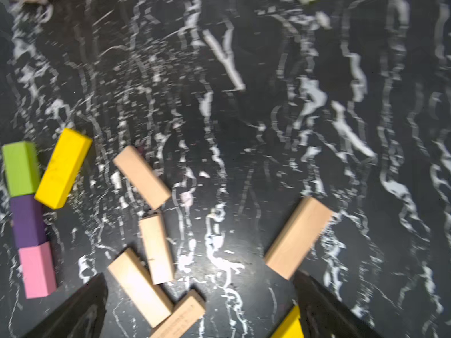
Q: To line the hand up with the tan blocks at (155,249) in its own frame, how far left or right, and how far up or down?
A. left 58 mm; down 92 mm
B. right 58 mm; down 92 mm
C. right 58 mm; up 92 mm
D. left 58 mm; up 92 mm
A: A. left 58 mm; down 92 mm
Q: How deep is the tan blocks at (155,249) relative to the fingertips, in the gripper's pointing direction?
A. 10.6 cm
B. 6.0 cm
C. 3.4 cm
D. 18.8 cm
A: A. 10.6 cm
